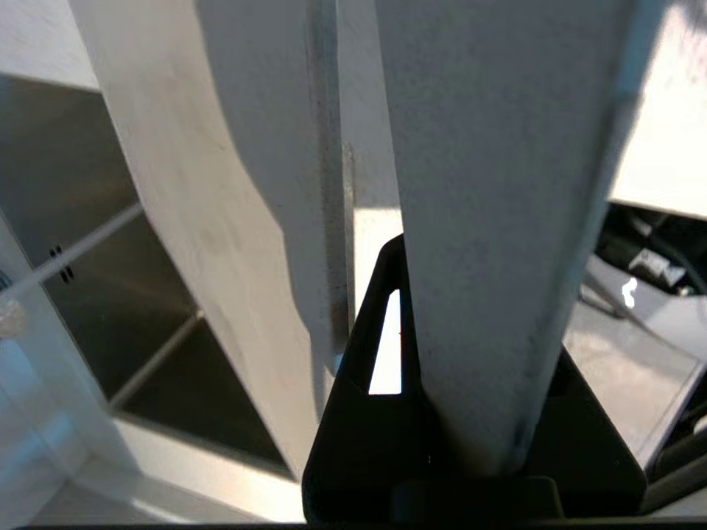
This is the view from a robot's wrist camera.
[INFO] distant one of the surface at x=68, y=279, the surface at x=127, y=458: the surface at x=127, y=458
[INFO] more remote of the surface at x=158, y=442 and the surface at x=67, y=246: the surface at x=158, y=442
[INFO] the surface at x=197, y=495 distance to camera: 0.883 m
[INFO] nearest to cam (the surface at x=152, y=496|the surface at x=358, y=132): the surface at x=358, y=132
[INFO] distance the surface at x=68, y=279 to the surface at x=197, y=495: 0.475 m
